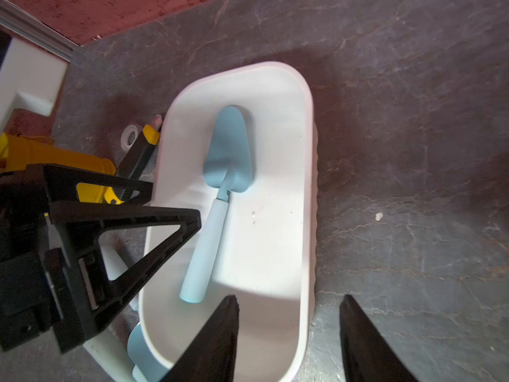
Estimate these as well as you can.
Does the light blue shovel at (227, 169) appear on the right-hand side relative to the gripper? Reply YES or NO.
NO
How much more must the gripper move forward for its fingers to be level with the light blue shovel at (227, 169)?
16.3cm
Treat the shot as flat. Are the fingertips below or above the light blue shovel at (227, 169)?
below
